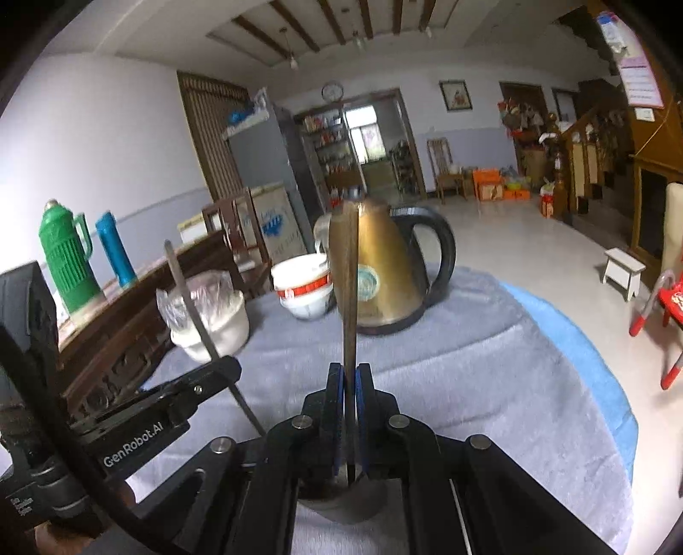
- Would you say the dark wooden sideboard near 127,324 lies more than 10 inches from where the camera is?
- yep
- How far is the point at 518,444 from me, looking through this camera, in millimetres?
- 198 millimetres
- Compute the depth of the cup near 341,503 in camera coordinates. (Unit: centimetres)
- 14.4 centimetres
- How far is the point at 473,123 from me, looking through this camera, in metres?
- 3.222 metres
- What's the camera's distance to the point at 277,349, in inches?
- 18.4 inches
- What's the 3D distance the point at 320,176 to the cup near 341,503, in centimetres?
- 396.3 centimetres
